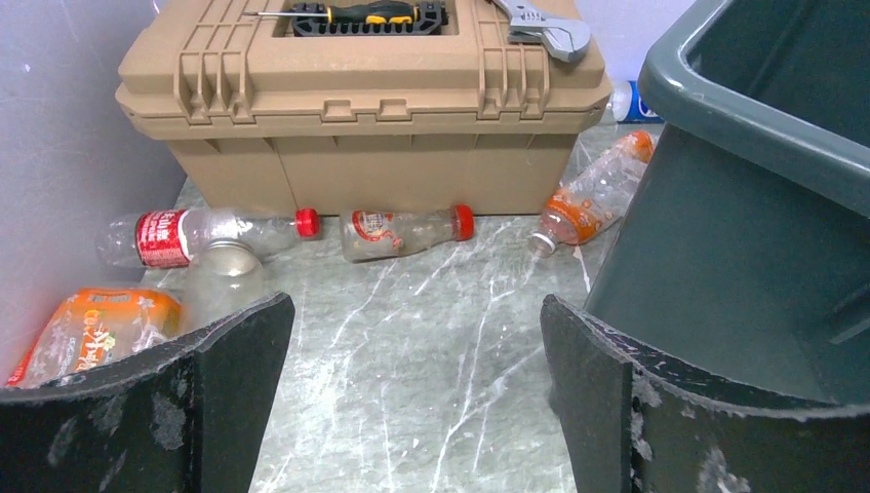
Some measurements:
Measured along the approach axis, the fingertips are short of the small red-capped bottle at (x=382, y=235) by 22.9 cm.
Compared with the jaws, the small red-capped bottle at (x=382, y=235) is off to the left.
